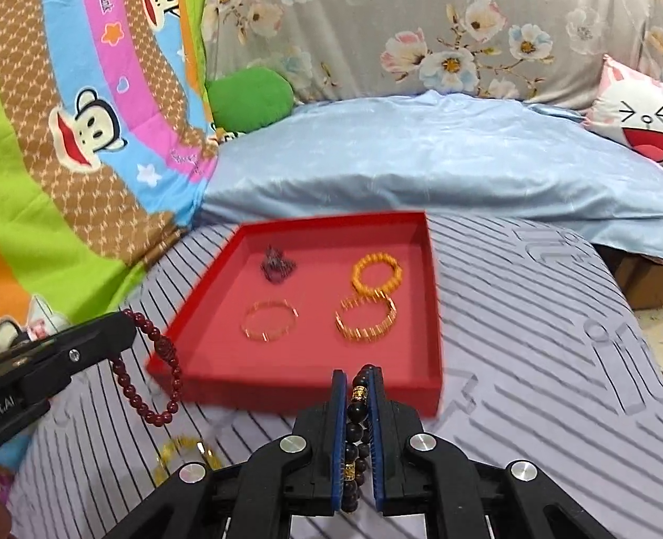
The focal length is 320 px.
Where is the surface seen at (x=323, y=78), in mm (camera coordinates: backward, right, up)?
(-1126, -45, 755)

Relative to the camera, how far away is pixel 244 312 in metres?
0.34

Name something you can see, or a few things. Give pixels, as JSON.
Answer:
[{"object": "black bead bracelet", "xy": [359, 436]}]

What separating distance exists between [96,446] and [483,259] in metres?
0.47

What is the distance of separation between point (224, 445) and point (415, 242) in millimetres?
306

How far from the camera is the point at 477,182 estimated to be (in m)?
0.48

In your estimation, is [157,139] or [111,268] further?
[157,139]

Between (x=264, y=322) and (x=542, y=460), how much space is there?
0.925 feet

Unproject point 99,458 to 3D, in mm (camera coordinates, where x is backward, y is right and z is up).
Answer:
(-215, -232, -172)

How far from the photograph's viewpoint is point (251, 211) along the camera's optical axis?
60.7 centimetres

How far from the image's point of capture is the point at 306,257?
0.41 meters

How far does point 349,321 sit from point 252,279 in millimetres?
149

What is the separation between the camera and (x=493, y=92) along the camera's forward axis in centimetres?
100.7

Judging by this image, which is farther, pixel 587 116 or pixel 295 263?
pixel 587 116

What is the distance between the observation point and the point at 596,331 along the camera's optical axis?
229mm

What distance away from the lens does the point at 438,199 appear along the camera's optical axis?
1.681 feet

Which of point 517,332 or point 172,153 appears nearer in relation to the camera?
point 517,332

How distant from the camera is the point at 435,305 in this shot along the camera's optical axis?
0.24 m
